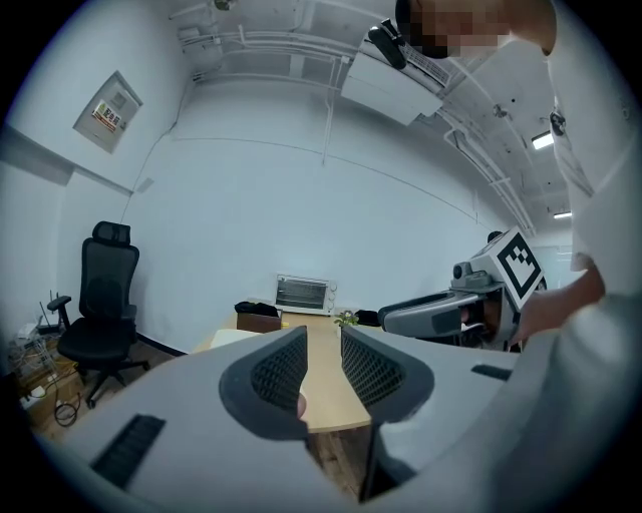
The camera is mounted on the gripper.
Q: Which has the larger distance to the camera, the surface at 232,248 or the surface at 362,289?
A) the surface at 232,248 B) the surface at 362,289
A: B
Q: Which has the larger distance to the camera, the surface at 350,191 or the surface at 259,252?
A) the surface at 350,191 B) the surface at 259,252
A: A
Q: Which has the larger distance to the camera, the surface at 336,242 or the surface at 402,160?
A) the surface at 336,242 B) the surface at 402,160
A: B
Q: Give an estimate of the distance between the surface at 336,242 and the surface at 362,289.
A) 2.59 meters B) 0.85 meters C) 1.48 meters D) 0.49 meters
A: D
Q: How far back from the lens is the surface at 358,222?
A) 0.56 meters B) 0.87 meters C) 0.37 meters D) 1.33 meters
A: D
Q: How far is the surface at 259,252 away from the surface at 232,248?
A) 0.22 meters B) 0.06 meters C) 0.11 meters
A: A
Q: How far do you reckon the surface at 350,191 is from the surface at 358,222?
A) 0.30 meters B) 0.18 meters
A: A
